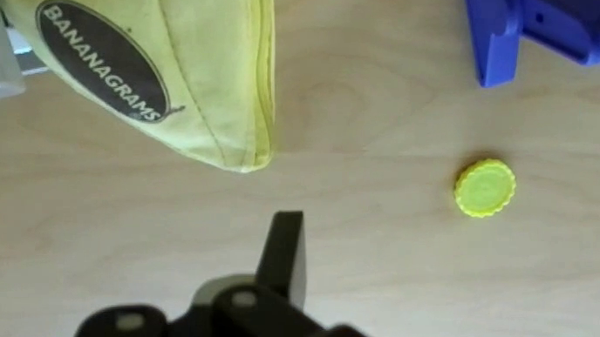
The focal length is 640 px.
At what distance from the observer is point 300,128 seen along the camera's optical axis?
11.26 inches

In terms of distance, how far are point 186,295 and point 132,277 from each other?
0.028m

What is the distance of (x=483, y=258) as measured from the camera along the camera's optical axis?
13.58 inches

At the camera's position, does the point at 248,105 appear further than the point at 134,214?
No

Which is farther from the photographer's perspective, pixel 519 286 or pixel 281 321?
pixel 519 286

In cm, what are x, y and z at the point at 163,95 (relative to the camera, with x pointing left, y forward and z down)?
(4.5, 22.0, -2.5)

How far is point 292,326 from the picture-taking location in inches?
4.19

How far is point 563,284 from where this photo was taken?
14.48 inches

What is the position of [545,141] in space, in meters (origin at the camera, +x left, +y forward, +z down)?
(-0.125, 0.316, -0.014)

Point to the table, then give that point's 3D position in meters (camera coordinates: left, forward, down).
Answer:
(60, 212), at (0.101, 0.284, 0.019)

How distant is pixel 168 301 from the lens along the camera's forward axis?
318 millimetres

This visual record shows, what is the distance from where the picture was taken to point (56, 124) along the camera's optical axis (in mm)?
265

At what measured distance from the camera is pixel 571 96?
305 mm

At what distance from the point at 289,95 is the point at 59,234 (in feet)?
0.382

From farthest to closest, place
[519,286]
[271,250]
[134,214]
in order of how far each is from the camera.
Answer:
[519,286], [134,214], [271,250]

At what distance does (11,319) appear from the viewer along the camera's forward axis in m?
0.305

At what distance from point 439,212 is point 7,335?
0.698 ft

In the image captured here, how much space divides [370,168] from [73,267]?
0.141 meters
